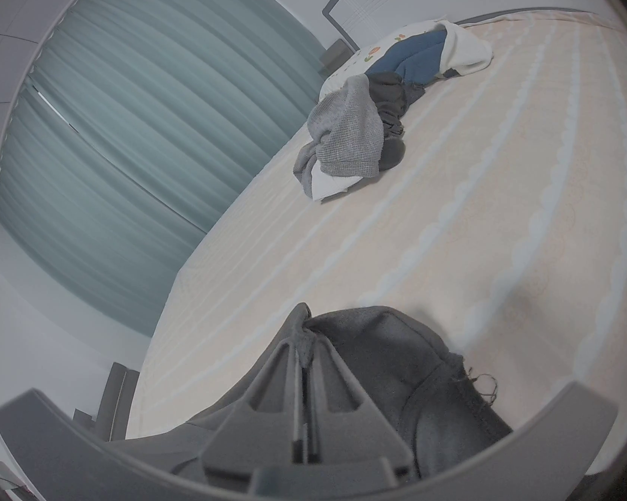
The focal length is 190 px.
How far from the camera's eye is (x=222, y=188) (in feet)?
4.535

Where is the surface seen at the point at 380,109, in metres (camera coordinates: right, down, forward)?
(0.121, -0.242, 0.283)

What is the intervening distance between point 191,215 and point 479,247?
5.671 feet

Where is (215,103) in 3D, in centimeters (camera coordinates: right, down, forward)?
(-68.8, -104.9, 106.2)

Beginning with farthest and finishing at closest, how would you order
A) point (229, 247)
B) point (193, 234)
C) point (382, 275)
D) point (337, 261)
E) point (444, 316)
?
point (193, 234), point (229, 247), point (337, 261), point (382, 275), point (444, 316)

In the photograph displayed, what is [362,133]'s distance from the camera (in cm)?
23.2

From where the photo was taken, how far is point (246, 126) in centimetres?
122.1

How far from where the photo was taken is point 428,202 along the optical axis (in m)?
0.185

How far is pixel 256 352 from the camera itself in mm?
237

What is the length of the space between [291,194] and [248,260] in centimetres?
18.9

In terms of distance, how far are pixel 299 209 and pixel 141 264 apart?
1.984 m

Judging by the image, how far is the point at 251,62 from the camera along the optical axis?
0.992 m

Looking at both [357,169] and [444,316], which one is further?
[357,169]

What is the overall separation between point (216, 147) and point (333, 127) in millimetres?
1370

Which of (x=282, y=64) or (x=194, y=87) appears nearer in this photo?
(x=194, y=87)

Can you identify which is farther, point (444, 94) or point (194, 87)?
point (194, 87)

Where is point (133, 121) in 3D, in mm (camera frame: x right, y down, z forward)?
(-1288, -919, 875)

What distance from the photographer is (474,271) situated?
0.124 metres

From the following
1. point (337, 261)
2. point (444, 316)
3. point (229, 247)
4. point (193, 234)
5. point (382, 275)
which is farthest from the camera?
point (193, 234)

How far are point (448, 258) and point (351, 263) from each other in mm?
101

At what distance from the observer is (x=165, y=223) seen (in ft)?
4.501

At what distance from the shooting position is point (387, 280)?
174 millimetres

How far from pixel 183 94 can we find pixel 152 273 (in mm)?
1642
